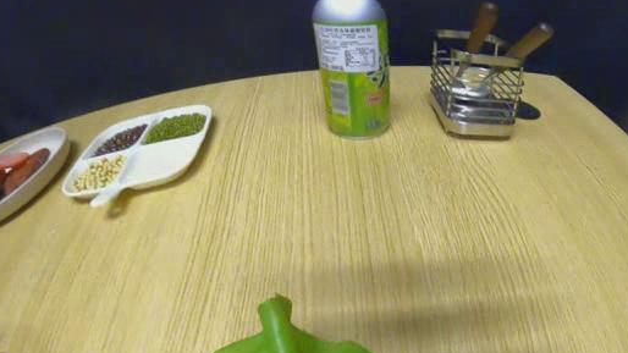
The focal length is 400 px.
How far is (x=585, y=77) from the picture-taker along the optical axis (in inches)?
22.37

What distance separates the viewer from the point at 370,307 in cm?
22.6

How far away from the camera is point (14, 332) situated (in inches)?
9.46

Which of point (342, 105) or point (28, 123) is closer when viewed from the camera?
point (342, 105)

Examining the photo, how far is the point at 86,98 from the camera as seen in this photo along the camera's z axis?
0.75m

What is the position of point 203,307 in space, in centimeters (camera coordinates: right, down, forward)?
(-7.3, 9.5, 24.1)

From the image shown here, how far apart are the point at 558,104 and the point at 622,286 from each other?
29.8cm

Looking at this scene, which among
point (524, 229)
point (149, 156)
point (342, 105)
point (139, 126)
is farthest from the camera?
point (139, 126)

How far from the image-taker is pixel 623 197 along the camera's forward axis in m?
0.28

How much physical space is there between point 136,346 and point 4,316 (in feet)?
0.54

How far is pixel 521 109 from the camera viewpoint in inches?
16.22

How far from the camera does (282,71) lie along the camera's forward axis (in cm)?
65.1

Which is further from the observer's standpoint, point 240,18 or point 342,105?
point 240,18

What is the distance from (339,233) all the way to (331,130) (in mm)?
153

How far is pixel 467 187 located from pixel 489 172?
3.2cm

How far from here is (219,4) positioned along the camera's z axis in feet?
1.92

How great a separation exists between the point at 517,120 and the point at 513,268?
229 mm

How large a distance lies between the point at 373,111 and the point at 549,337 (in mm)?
251

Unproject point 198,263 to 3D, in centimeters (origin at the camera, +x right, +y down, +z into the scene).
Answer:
(-8.4, 6.9, 27.6)

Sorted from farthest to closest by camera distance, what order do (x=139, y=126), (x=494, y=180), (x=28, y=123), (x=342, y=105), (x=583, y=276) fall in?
(x=28, y=123)
(x=139, y=126)
(x=342, y=105)
(x=494, y=180)
(x=583, y=276)

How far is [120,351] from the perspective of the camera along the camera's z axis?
217 mm

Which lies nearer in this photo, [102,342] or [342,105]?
[102,342]

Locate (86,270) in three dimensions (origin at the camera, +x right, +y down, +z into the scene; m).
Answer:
(-0.191, 0.079, 0.289)
